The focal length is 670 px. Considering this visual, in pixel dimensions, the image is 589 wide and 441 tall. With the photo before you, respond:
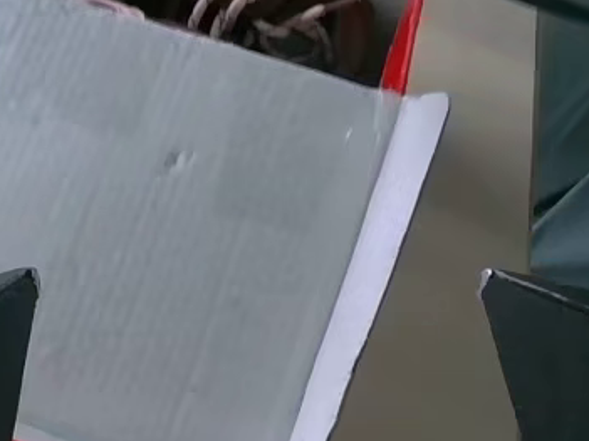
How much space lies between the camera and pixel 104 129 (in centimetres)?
21.0

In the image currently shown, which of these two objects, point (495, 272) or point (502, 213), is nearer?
point (495, 272)

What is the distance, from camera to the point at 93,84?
21.3cm

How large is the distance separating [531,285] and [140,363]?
13.4cm

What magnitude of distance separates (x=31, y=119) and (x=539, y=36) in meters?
0.36

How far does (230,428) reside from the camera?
19.8 cm

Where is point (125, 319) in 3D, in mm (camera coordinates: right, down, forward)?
(-53, 31, 201)

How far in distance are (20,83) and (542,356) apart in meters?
0.18

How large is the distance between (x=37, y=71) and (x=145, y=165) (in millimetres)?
48

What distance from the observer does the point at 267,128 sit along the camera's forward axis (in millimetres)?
219

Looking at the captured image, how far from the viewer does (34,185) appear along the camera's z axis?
0.673 feet

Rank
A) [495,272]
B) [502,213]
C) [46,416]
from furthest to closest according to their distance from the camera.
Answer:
[502,213]
[46,416]
[495,272]

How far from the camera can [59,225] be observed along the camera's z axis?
0.668ft

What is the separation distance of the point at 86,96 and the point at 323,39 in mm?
117

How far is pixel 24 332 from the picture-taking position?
0.09 metres

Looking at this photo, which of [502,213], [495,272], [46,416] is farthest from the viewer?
[502,213]

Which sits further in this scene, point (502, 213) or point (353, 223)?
point (502, 213)

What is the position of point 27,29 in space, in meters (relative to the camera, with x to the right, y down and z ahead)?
(-0.088, -0.064, 0.214)

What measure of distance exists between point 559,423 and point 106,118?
16.7 cm

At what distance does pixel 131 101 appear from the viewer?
8.40 inches

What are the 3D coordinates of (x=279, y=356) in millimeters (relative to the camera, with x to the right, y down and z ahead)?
(-5, 42, 204)

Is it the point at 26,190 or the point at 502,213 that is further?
the point at 502,213

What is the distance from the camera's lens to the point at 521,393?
0.10 meters
